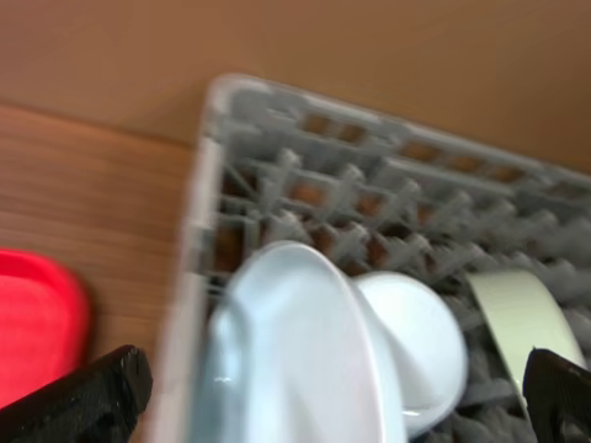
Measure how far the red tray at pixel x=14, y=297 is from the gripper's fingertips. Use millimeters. 270
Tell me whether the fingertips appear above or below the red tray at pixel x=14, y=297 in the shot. below
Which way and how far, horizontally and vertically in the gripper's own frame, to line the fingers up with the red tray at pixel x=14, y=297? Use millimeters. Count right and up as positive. -213, -83
